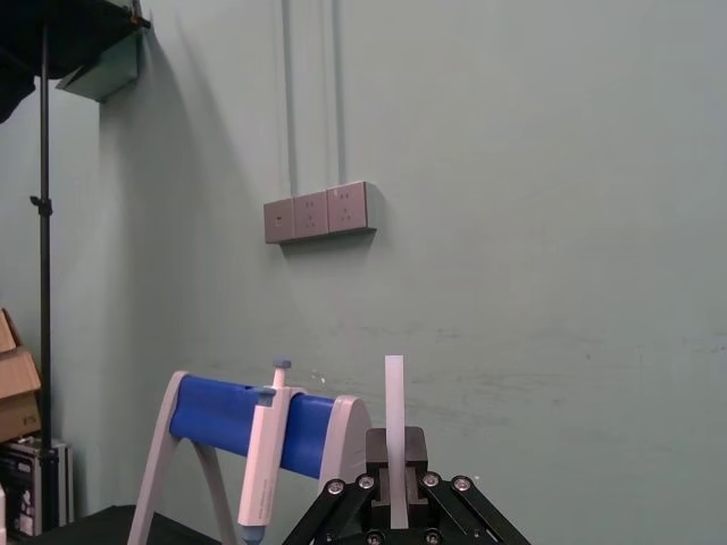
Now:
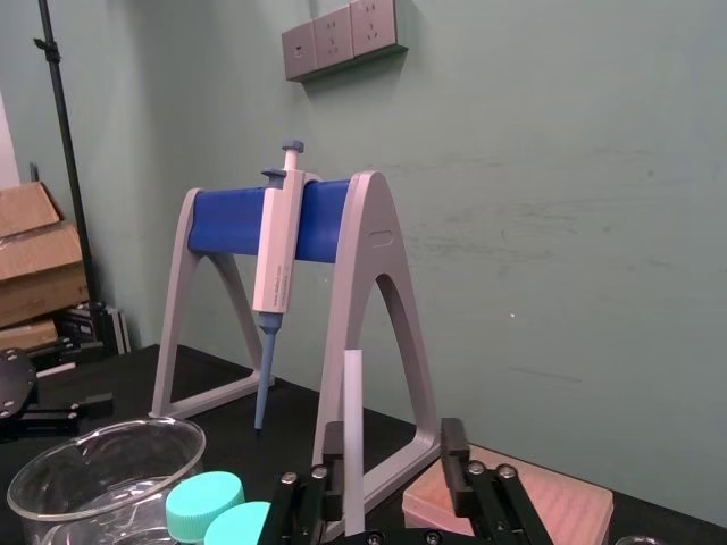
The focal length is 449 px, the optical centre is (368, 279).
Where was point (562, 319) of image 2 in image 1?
[524, 485]
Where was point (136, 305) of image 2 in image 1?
[86, 439]
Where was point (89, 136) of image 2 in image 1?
[61, 265]
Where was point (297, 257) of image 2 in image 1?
[281, 466]
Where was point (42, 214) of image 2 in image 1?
[1, 340]
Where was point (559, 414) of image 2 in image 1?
out of view
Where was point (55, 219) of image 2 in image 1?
[11, 346]
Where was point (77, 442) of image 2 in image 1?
out of view
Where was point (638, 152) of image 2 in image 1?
[577, 338]
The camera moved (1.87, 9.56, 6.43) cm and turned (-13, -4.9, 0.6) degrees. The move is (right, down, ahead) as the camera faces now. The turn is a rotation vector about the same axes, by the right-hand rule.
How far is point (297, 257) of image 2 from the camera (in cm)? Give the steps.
Same point in image 1: (281, 466)
Lens distortion: small
With the camera's turn undone = (281, 466) rotated by (13, 4.9, -0.6) degrees = (326, 354)
Disparity in y = 354 - 257 = 97 px
Pixels from centre = 354 - 279 = 75 px
Depth = (focal length * move down - pixels from centre * move ahead) / disparity = (449 * 9.56 - 75 * 6.43) / 97 = (4292.44 - 482.25) / 97 = 3810.19 / 97 = 39.3 cm
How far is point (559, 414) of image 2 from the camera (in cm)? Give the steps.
Same point in image 1: out of view, so can't triangulate
Depth by eye ≈ 67.4 cm
